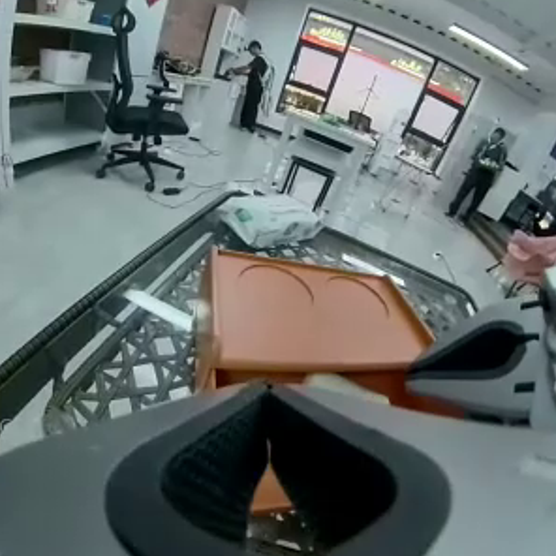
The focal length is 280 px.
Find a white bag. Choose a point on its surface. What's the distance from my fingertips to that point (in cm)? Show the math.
Where the fingertips would meet: pixel (276, 371), depth: about 11.0 cm
White bag: pixel (271, 220), depth: about 46.7 cm
Ahead = object depth - fingertip depth = 46.7 - 11.0 = 35.7 cm
Right of the fingertips: about 1.6 cm
Down from the fingertips: about -8.8 cm
Total distance = sqrt(ahead^2 + right^2 + down^2) = sqrt(35.7^2 + 1.6^2 + (-8.8)^2) = 36.8 cm
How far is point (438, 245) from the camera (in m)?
2.963
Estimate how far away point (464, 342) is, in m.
0.177
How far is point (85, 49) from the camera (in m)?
1.942
